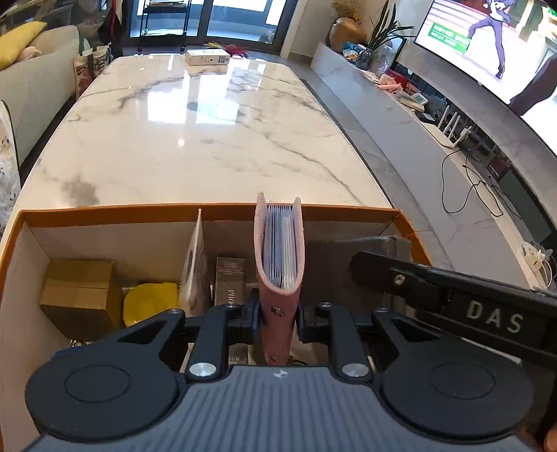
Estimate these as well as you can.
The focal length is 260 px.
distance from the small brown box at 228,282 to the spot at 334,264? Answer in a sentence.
The Euclidean distance from the small brown box at 228,282 to the spot at 334,264 measures 3.1 in.

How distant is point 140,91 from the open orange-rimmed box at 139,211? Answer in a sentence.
Point 140,91 lies at a distance from the open orange-rimmed box at 139,211 of about 18.2 in.

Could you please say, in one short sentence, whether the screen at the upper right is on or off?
The screen is on and showing a picture.

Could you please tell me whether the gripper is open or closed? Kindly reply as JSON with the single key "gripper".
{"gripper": "closed"}

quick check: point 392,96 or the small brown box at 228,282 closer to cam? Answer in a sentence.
Point 392,96 and the small brown box at 228,282 differ in depth, and the closer of them is the small brown box at 228,282.

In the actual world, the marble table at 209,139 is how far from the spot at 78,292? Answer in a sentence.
The spot at 78,292 lies at a distance from the marble table at 209,139 of about 12.1 in.

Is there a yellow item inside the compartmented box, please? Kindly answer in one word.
Yes

